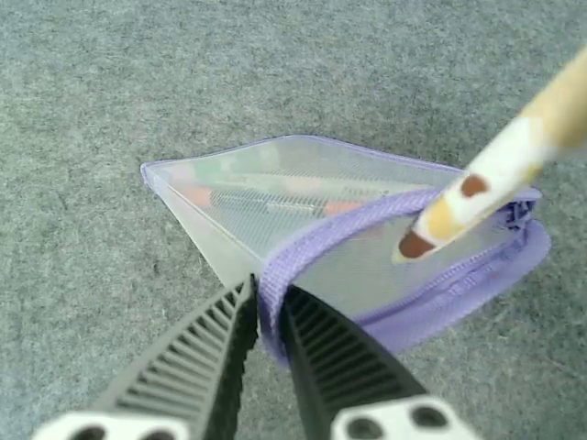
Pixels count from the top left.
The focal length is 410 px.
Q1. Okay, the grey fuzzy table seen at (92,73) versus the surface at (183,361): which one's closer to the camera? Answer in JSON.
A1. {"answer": "surface at (183,361)"}

